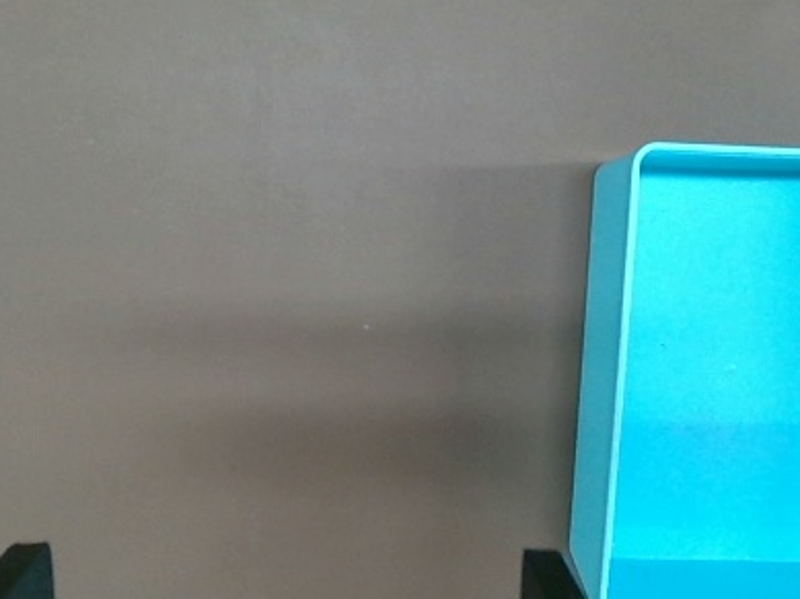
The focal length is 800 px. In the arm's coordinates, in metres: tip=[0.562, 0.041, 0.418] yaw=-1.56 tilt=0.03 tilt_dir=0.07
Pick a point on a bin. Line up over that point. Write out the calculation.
Bin: pixel (611, 379)
Going straight down, the gripper lands at: (329, 309)
Offset right in the image ≈ 0.180 m
Offset up in the image ≈ -0.037 m
Image right, in the arm's axes = (cos(yaw), sin(yaw)) = (cos(-1.56), sin(-1.56)) = (0.011, -1.000)
Image up, in the arm's axes = (-sin(yaw), cos(yaw)) = (1.000, 0.011)
Move = offset right × image right + offset up × image up = 0.180 × (0.011, -1.000) + (-0.037) × (1.000, 0.011) = (-0.035, -0.180) m
Target = tip + move = (0.562, 0.041) + (-0.035, -0.180) = (0.527, -0.139) m
Length of the move = √((-0.035)² + (-0.180)²) = 0.183 m
Lined up to begin with (within 0.02 m)? 0.183 ≥ 0.02, so no
